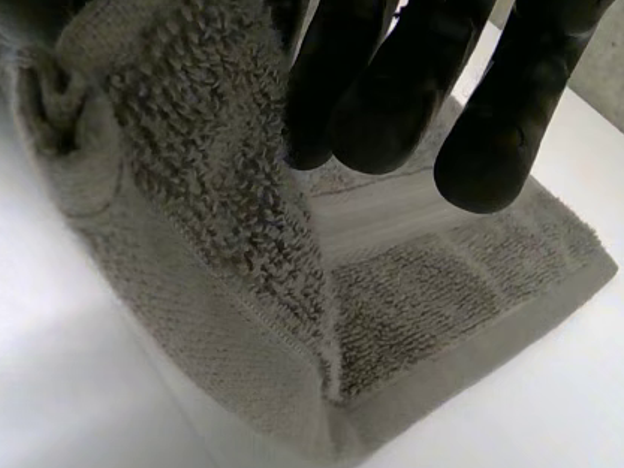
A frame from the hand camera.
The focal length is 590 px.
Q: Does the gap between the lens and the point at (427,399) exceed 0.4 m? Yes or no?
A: no
